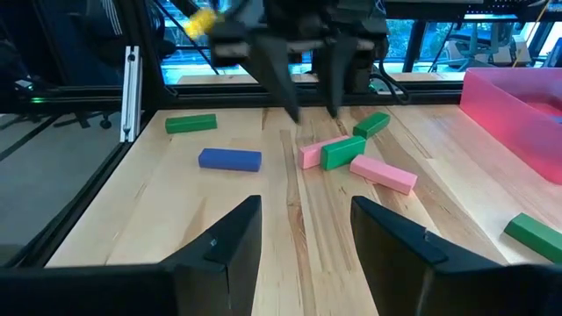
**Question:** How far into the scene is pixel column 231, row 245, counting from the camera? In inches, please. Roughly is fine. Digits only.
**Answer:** 3

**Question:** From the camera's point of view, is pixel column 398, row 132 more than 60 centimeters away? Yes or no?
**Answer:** no

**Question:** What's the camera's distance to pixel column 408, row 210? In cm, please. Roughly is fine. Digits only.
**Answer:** 30

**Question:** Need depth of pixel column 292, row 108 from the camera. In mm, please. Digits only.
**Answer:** 265

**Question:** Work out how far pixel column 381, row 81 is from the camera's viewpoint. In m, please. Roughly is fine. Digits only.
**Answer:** 0.55

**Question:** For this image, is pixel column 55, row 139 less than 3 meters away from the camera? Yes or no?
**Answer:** yes

